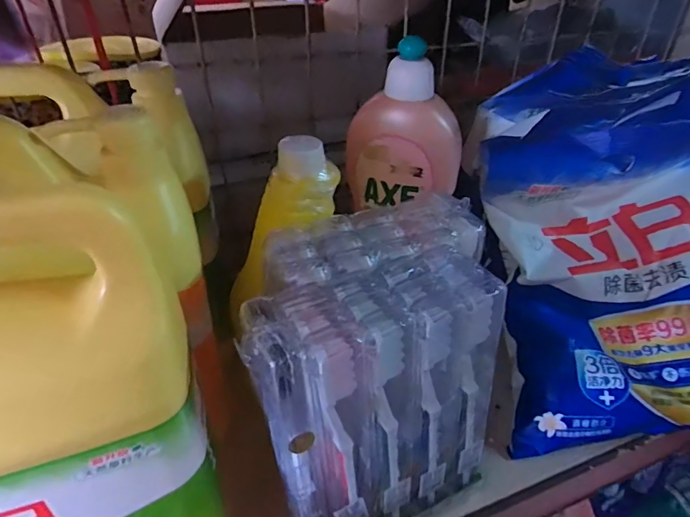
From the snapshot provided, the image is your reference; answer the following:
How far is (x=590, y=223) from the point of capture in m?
0.428

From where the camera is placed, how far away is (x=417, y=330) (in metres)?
0.223

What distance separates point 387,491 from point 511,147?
0.905 ft

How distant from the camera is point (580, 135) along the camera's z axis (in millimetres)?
375

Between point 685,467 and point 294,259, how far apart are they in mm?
775

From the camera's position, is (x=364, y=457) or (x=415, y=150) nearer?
(x=364, y=457)

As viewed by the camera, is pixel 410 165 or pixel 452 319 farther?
pixel 410 165

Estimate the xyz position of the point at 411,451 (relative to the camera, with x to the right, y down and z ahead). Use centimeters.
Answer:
(4.1, 11.7, 28.0)

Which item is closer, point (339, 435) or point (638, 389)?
point (339, 435)

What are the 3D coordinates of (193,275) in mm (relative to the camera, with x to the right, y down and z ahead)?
(-90, 10, 279)

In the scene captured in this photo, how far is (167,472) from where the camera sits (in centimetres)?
22.0

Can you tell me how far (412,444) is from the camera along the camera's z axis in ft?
0.900

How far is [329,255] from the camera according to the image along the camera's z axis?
26.6 centimetres

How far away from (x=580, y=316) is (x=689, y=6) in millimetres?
476

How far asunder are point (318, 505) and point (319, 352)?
11.0 cm

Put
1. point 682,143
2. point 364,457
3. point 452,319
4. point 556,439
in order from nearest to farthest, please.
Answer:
point 452,319 → point 364,457 → point 556,439 → point 682,143

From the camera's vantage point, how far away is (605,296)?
1.283 ft

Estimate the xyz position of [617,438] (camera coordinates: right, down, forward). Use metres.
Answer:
(0.218, 0.144, 0.362)

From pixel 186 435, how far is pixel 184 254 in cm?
10.3

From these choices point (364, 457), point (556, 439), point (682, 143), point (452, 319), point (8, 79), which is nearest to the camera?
point (452, 319)

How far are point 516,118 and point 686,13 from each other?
0.412m

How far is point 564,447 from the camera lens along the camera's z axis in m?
0.359

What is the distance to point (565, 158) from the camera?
1.243ft
